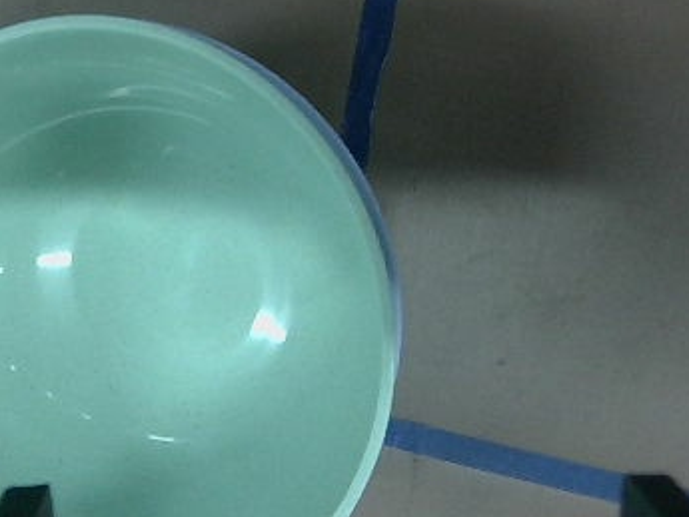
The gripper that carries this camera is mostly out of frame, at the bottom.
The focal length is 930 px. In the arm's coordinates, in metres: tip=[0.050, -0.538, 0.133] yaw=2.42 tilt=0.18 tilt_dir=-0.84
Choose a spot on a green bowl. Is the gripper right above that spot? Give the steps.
Green bowl: at (104, 326)
Going straight down, the gripper lands at: (375, 314)
Error right in the picture: about -0.083 m
Error up in the picture: about -0.002 m
Picture right, in the arm's axes = (cos(yaw), sin(yaw)) = (cos(2.42), sin(2.42)) = (-0.751, 0.661)
Picture up, in the arm's axes = (-sin(yaw), cos(yaw)) = (-0.661, -0.751)
Move = error right * picture right + error up * picture up = -0.083 * (-0.751, 0.661) + (-0.002) * (-0.661, -0.751) = (0.064, -0.053) m
New position = tip + move = (0.050, -0.538) + (0.064, -0.053) = (0.114, -0.591) m
Distance to move = sqrt(0.064^2 + (-0.053)^2) = 0.083 m
Lined up (within 0.02 m)? 0.083 >= 0.02, so no
